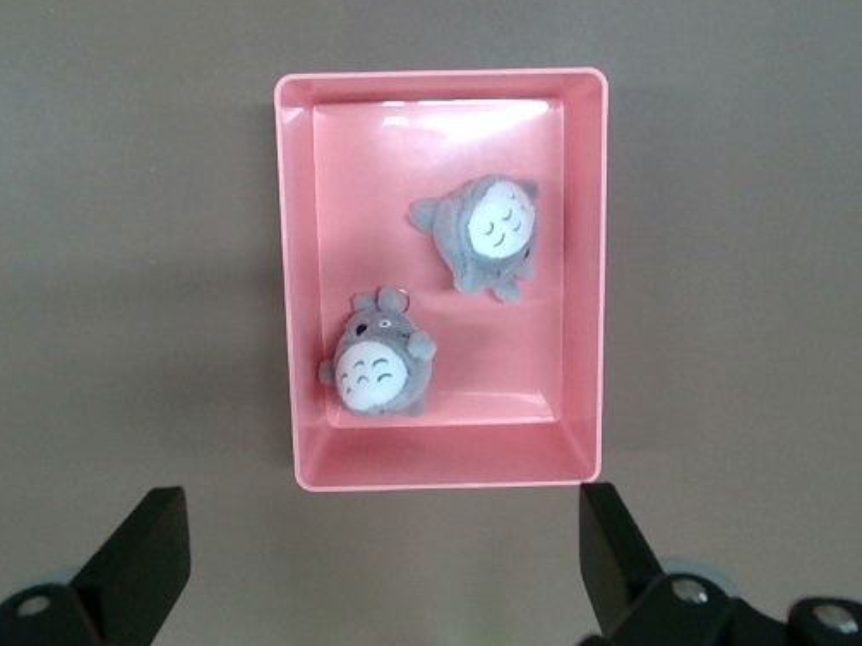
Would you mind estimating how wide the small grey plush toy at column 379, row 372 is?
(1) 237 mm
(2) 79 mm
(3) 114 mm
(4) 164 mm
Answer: (2) 79 mm
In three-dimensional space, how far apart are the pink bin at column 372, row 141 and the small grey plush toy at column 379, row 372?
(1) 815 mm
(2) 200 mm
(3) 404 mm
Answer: (2) 200 mm
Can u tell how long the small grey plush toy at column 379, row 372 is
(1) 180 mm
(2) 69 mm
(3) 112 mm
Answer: (3) 112 mm
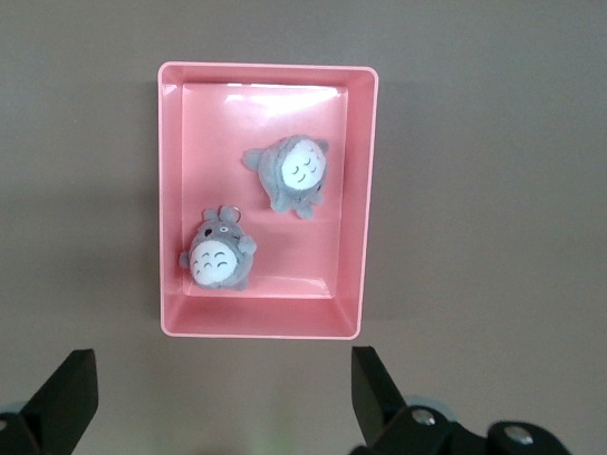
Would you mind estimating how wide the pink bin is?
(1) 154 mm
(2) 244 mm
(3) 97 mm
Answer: (2) 244 mm
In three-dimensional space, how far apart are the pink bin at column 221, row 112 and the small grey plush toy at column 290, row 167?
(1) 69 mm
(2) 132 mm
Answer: (2) 132 mm
